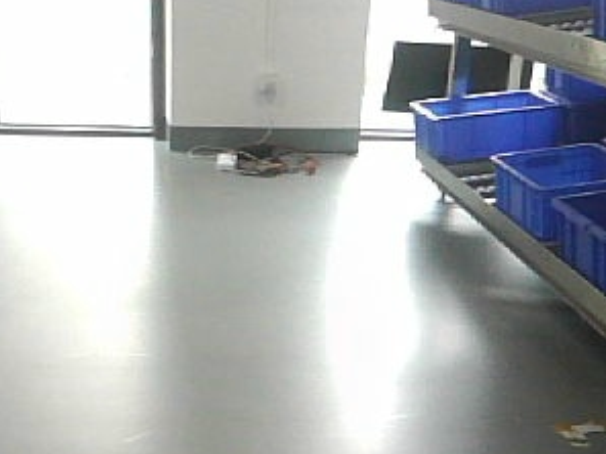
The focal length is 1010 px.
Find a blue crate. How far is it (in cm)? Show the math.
Position in the image: (465, 127)
Edge pixels: (416, 132), (563, 118)
Apparent size = √((563 − 416)² + (132 − 118)²) = 148 px
Real size ≈ 50.4 cm
Depth = focal length × real size / apparent size = 1010 × 50.4 / 148 = 343.9 cm
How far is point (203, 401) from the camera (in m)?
2.29
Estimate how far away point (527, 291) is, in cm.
300.6
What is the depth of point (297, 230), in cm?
355.2
